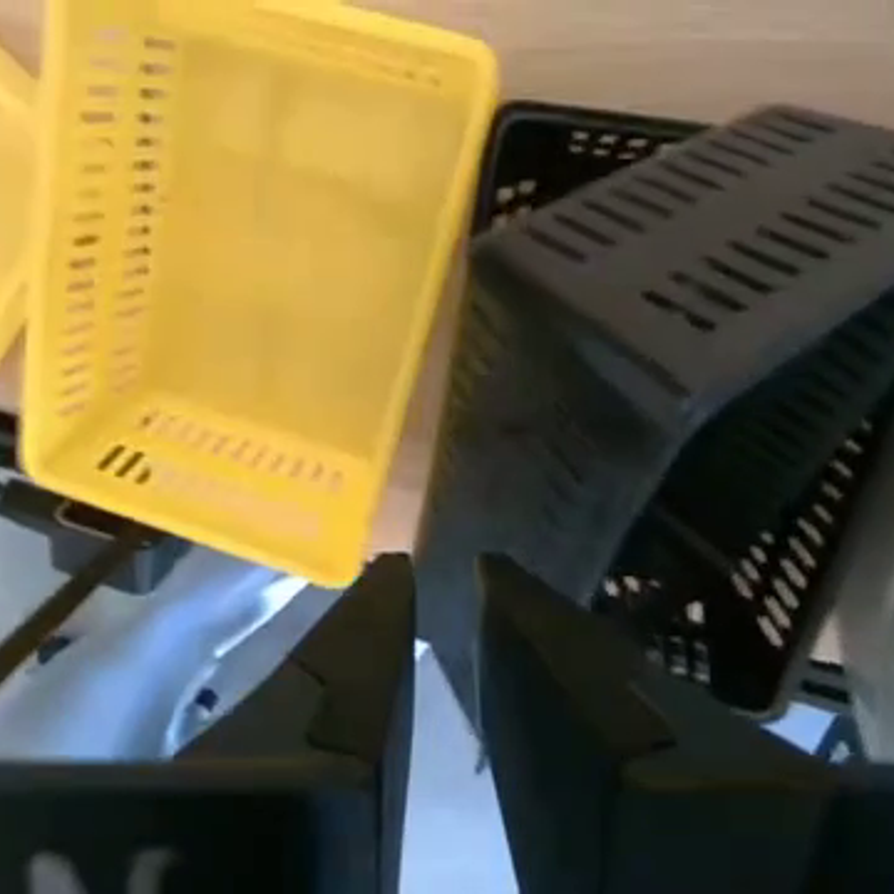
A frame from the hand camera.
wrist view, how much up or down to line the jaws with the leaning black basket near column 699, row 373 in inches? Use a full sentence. Measured in the wrist cam image, the leaning black basket near column 699, row 373's vertical distance from the end effector's aim line is 1.0 inches up.
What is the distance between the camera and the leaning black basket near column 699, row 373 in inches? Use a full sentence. The range from the camera to the leaning black basket near column 699, row 373 is 4.3 inches.
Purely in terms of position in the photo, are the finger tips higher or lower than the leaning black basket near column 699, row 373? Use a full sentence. The finger tips are lower in the photo.
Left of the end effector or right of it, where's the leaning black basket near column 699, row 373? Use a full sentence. From the hand's current position, the leaning black basket near column 699, row 373 is to the right.
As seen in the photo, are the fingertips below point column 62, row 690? No.
